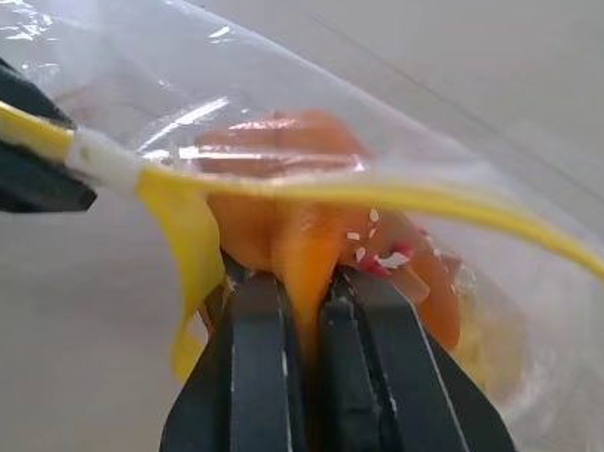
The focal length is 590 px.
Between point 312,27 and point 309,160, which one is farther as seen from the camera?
point 312,27

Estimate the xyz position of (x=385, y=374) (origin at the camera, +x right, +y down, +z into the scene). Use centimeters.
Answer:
(0.9, 1.6, 6.5)

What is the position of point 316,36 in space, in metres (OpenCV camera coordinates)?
(0.009, -0.119, 0.369)

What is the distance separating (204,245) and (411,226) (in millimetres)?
38

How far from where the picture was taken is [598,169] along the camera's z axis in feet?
0.943

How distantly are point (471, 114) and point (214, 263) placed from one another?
250 millimetres

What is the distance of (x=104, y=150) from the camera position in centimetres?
9.3

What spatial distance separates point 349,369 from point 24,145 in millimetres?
66

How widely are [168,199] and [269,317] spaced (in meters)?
0.030

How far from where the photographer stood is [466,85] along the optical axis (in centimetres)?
34.1

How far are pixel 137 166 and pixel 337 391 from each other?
0.047m

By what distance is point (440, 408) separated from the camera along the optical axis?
63 mm

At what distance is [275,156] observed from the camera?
10.5 centimetres

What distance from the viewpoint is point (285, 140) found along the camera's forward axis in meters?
0.112

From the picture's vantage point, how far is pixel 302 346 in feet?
0.261

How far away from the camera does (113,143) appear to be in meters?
0.094

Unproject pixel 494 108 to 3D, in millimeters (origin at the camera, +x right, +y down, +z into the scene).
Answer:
(102, -63, 323)

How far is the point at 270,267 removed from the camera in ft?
0.295

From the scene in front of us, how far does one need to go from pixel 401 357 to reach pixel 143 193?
1.86 inches
